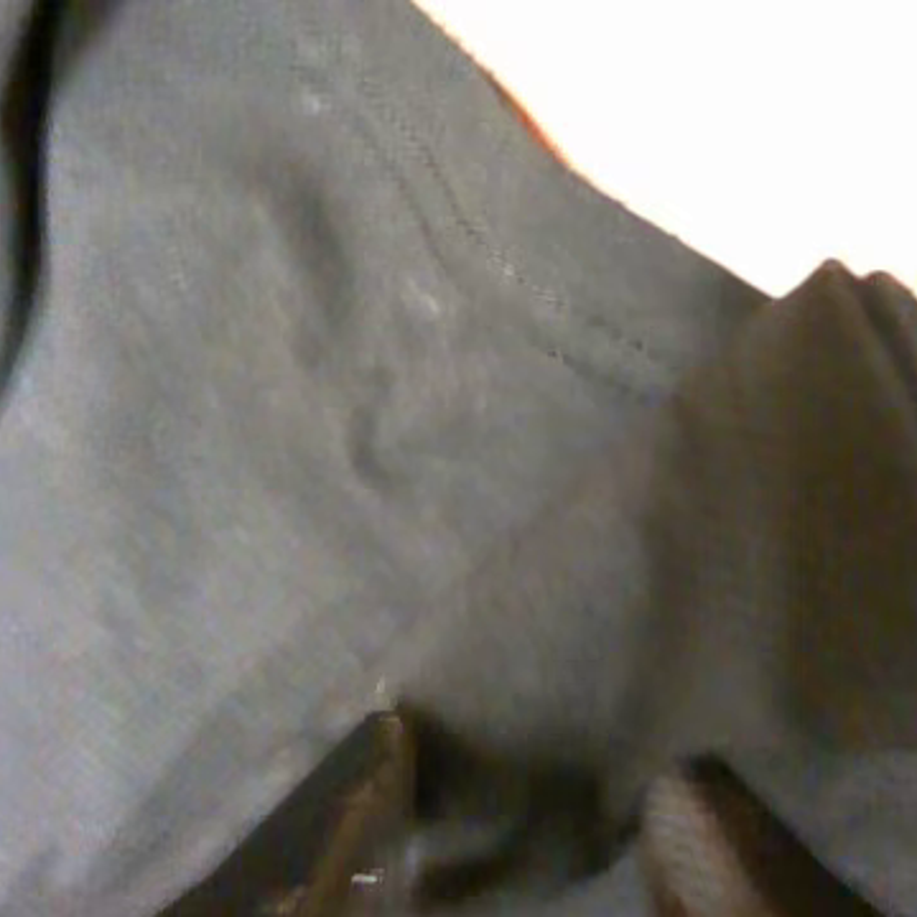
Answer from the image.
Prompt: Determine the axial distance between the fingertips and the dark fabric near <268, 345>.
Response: 0.059 m.

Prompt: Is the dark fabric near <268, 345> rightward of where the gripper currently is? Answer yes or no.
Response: No.

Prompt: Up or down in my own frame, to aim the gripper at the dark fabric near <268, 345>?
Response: Up.

